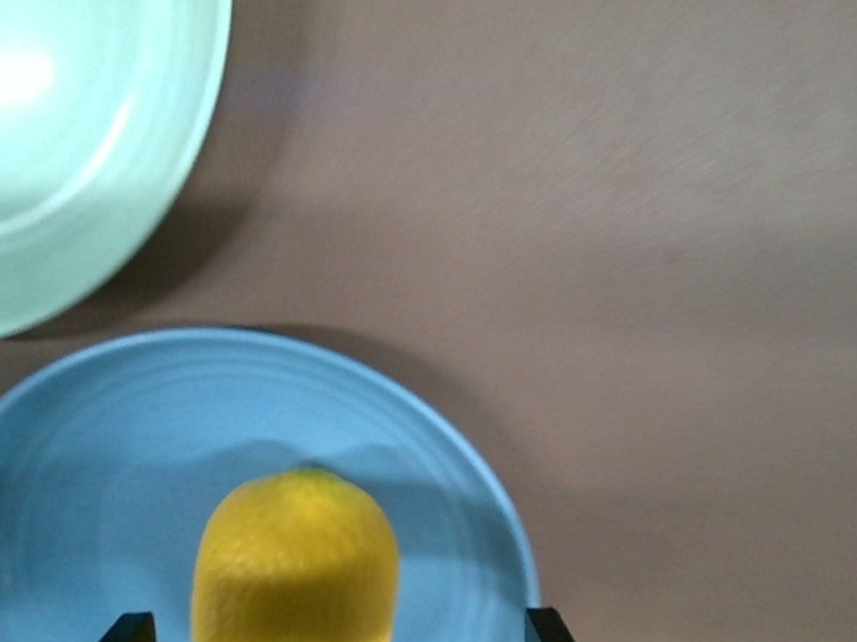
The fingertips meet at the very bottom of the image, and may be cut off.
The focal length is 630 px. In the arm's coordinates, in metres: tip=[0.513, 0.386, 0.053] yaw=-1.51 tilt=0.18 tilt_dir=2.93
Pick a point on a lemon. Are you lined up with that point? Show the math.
Lemon: at (295, 578)
Going straight down, the gripper lands at: (345, 604)
Gap right in the picture ≈ -0.013 m
Gap up in the picture ≈ 0.009 m
Picture right, in the arm's axes = (cos(yaw), sin(yaw)) = (cos(-1.51), sin(-1.51)) = (0.061, -0.998)
Picture up, in the arm's axes = (-sin(yaw), cos(yaw)) = (0.998, 0.061)
Move = gap right · picture right + gap up · picture up = -0.013 · (0.061, -0.998) + 0.009 · (0.998, 0.061) = (0.008, 0.014) m
Target = tip + move = (0.513, 0.386) + (0.008, 0.014) = (0.521, 0.400) m
Length of the move = √(0.008² + 0.014²) = 0.016 m
Lined up (within 0.02 m)? 0.016 < 0.02, so yes
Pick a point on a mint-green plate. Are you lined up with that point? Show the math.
Mint-green plate: at (33, 128)
Going straight down, the gripper lands at: (345, 604)
Gap right in the picture ≈ -0.090 m
Gap up in the picture ≈ 0.126 m
Picture right, in the arm's axes = (cos(yaw), sin(yaw)) = (cos(-1.51), sin(-1.51)) = (0.061, -0.998)
Picture up, in the arm's axes = (-sin(yaw), cos(yaw)) = (0.998, 0.061)
Move = gap right · picture right + gap up · picture up = -0.090 · (0.061, -0.998) + 0.126 · (0.998, 0.061) = (0.120, 0.098) m
Target = tip + move = (0.513, 0.386) + (0.120, 0.098) = (0.633, 0.484) m
Length of the move = √(0.120² + 0.098²) = 0.155 m
Lined up (within 0.02 m)? 0.155 ≥ 0.02, so no
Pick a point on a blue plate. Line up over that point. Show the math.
Blue plate: at (80, 492)
Going straight down, the gripper lands at: (345, 604)
Gap right in the picture ≈ -0.089 m
Gap up in the picture ≈ 0.015 m
Picture right, in the arm's axes = (cos(yaw), sin(yaw)) = (cos(-1.51), sin(-1.51)) = (0.061, -0.998)
Picture up, in the arm's axes = (-sin(yaw), cos(yaw)) = (0.998, 0.061)
Move = gap right · picture right + gap up · picture up = -0.089 · (0.061, -0.998) + 0.015 · (0.998, 0.061) = (0.010, 0.090) m
Target = tip + move = (0.513, 0.386) + (0.010, 0.090) = (0.523, 0.476) m
Length of the move = √(0.010² + 0.090²) = 0.091 m
Lined up already (within 0.02 m)? 0.091 ≥ 0.02, so no
